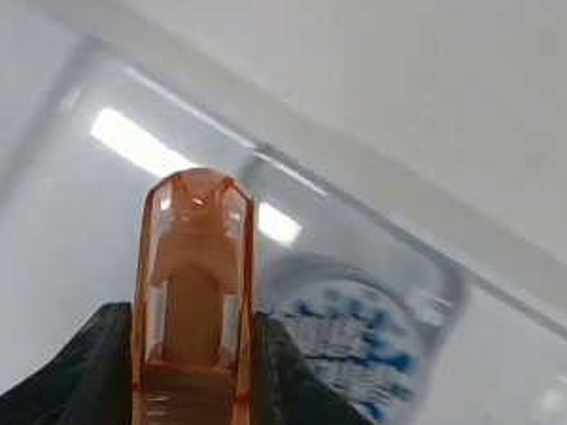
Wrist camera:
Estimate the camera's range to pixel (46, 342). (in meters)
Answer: 0.310 m from the camera.
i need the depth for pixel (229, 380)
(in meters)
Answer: The depth is 0.144 m.
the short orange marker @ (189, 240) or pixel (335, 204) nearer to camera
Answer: The short orange marker @ (189, 240), I think.
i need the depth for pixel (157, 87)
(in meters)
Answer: It's roughly 0.315 m from the lens.
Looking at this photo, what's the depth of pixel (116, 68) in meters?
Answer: 0.313 m, roughly.
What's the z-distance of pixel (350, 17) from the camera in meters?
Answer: It's roughly 0.327 m from the lens.
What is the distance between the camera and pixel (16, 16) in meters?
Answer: Around 0.308 m.
